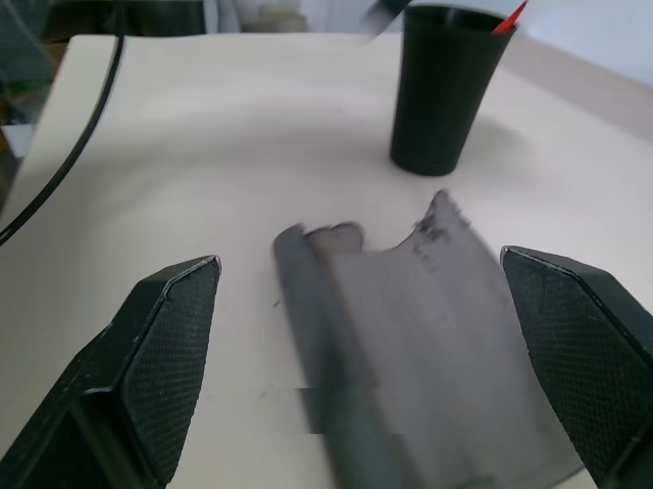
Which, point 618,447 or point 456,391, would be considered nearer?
point 618,447

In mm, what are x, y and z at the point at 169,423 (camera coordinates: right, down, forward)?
(-26, 31, 68)

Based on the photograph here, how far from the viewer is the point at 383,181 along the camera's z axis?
326mm

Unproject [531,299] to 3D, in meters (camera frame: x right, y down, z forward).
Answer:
(0.046, 0.012, 0.087)

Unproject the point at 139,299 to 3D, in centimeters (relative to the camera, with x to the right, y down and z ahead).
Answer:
(-3.1, 0.9, 6.8)

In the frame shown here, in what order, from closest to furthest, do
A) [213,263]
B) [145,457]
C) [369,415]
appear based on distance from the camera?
[145,457]
[213,263]
[369,415]

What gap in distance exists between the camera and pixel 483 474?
155 mm

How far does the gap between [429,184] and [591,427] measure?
0.274m

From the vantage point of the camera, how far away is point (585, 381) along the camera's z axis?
69mm

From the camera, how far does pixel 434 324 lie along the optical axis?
0.695 feet

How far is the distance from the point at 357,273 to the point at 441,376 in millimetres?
74

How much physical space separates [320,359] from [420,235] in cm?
11.0

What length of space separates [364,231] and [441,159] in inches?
4.24

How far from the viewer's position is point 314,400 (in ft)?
0.569

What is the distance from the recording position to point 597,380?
0.066 meters

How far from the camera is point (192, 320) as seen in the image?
0.080m

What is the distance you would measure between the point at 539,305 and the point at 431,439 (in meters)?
0.105

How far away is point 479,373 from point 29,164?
0.345 meters

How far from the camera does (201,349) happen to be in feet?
0.281

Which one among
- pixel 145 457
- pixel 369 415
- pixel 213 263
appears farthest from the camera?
pixel 369 415

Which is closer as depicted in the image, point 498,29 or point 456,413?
point 456,413

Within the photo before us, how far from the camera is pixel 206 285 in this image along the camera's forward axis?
0.090 m

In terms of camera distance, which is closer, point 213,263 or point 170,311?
point 170,311
